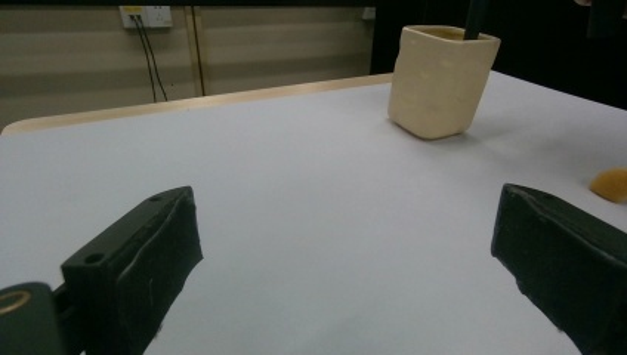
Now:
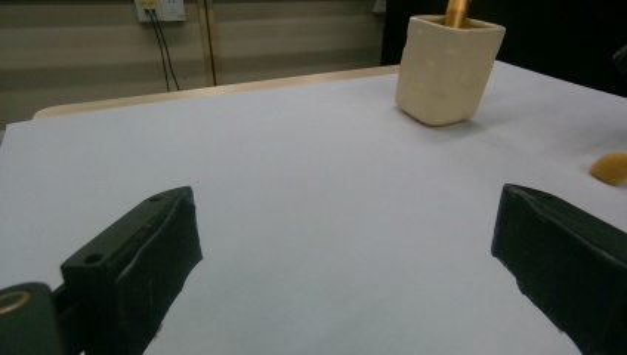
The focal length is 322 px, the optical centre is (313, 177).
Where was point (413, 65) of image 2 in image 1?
[406, 77]
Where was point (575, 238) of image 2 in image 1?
on the gripper
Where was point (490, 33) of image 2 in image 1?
[485, 45]
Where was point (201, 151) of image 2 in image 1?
[184, 170]
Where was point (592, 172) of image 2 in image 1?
[592, 188]
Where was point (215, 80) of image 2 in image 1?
[203, 87]
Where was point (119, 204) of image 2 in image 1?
[90, 233]
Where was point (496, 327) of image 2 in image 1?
out of view
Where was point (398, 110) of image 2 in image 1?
[391, 122]
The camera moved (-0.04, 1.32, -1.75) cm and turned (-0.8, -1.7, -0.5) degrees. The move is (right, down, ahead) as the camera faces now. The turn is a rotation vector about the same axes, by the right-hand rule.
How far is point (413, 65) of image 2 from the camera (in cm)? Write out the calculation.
In image 1: (406, 77)
Lens distortion: small
Corrected for the turn = (406, 77) rotated by (0.8, 1.7, 0.5) degrees = (418, 72)
Shift in y = 72 - 65 = 7 px, too small to triangulate
Depth ≈ 36.7 cm
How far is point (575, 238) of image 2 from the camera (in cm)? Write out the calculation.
In image 1: it moves with the camera, so can't triangulate
Depth ≈ 6.6 cm
